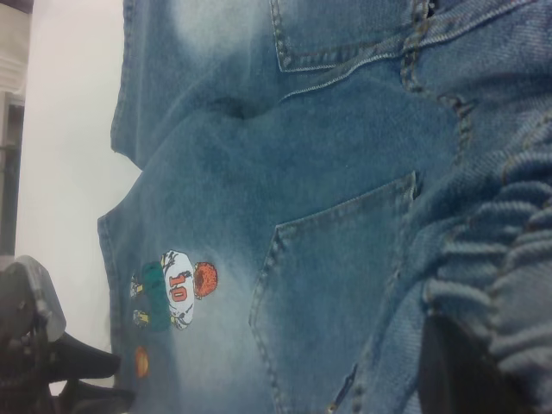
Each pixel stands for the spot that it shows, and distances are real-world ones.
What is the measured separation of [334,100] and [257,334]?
14.8 centimetres

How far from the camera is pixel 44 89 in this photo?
29.96 inches

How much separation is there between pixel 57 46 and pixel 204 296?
52.2 centimetres

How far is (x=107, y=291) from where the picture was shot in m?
0.57

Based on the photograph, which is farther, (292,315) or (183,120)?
(183,120)

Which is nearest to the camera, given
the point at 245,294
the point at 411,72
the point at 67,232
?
the point at 411,72

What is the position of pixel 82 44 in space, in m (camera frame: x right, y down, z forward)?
(-0.233, -0.207, 0.653)

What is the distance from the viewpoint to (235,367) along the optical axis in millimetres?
340

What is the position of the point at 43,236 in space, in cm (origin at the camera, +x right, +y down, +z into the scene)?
(-31.5, 3.4, 73.1)

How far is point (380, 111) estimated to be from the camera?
26.9cm

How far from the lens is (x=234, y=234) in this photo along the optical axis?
0.34 meters

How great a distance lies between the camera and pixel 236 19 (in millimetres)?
360

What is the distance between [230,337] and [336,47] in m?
0.19

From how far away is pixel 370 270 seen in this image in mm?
262

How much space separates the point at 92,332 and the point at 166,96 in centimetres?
30.2

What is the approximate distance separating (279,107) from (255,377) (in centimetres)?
16.8

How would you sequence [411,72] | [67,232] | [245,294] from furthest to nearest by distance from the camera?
[67,232] > [245,294] > [411,72]

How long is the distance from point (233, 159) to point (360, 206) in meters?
0.10

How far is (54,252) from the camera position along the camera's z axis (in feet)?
2.28

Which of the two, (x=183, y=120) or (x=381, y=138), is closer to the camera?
(x=381, y=138)

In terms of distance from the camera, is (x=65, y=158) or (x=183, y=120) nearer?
(x=183, y=120)

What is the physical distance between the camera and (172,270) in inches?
15.83

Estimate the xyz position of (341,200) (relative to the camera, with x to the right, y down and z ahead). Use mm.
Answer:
(37, -6, 279)
